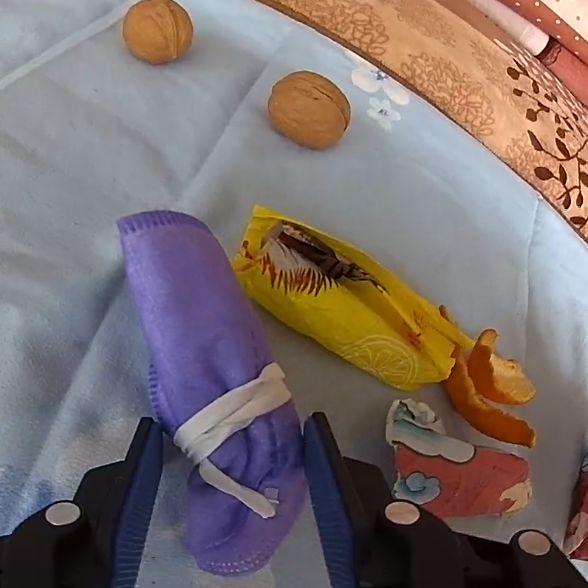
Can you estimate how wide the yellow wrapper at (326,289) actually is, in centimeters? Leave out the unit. 3.4
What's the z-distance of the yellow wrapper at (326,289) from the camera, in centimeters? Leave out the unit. 14.6
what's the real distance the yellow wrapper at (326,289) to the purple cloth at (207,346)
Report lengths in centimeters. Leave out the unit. 5.1
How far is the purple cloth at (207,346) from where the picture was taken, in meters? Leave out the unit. 0.115
